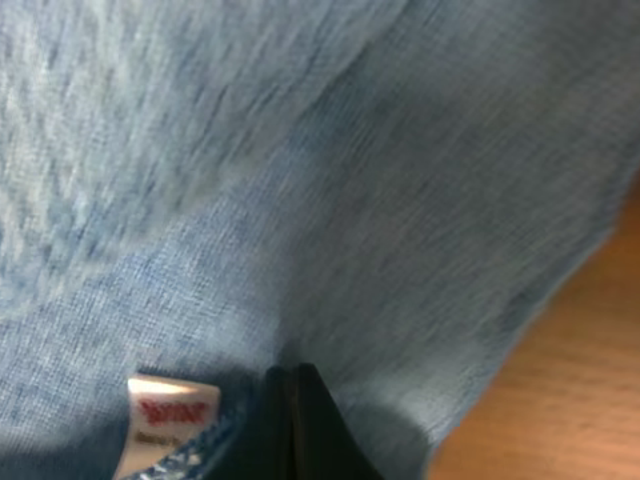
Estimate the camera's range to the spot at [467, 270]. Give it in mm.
96 mm.

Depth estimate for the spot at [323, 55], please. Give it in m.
0.078 m.

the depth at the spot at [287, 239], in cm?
9.1 cm.

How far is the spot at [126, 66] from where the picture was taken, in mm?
76 mm.

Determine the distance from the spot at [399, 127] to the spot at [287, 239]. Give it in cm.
3.1 cm.

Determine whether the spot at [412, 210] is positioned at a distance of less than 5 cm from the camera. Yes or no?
No.

